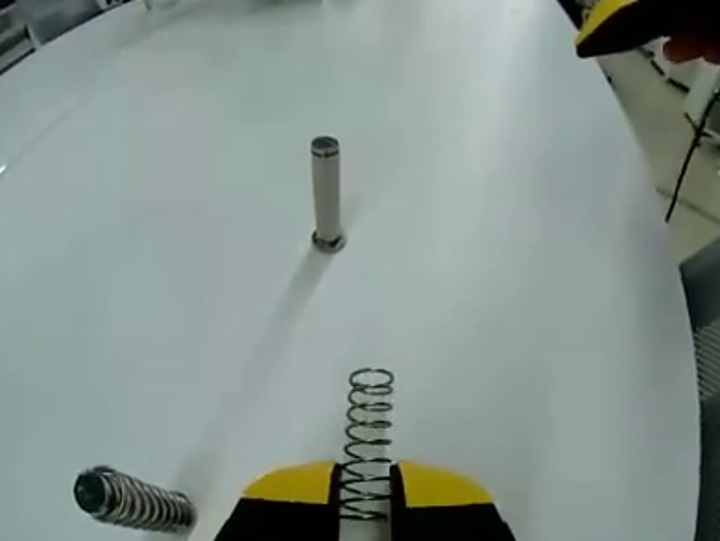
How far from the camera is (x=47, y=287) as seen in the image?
17.2cm

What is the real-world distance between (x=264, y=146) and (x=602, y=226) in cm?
22.5

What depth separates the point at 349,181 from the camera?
224 millimetres

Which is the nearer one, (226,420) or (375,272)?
(226,420)

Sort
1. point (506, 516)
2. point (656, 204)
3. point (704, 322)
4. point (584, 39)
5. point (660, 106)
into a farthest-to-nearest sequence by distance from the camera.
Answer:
point (660, 106) > point (656, 204) > point (704, 322) > point (584, 39) > point (506, 516)

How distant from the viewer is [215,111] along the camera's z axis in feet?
0.93

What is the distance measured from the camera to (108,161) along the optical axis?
9.62 inches

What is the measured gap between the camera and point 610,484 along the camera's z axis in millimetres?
117

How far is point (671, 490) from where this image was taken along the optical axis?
0.364 feet

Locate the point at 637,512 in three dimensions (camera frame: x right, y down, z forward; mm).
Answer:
(114, 99, 108)

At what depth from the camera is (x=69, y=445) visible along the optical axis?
0.397 feet

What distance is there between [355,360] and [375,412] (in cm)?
2.3

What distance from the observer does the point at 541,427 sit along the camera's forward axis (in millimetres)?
136

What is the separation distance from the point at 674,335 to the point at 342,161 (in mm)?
223

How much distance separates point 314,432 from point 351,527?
38 mm

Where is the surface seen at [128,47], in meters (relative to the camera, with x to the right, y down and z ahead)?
(-0.353, -0.341, 0.447)

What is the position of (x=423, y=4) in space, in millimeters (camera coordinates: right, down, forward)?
(104, -456, 551)

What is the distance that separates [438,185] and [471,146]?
56mm

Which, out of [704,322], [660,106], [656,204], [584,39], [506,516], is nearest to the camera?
[506,516]

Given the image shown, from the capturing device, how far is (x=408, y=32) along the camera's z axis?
1.394 feet

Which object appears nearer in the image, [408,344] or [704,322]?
[408,344]

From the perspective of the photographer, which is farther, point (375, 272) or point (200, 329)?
point (375, 272)

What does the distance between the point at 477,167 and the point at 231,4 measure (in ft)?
2.01
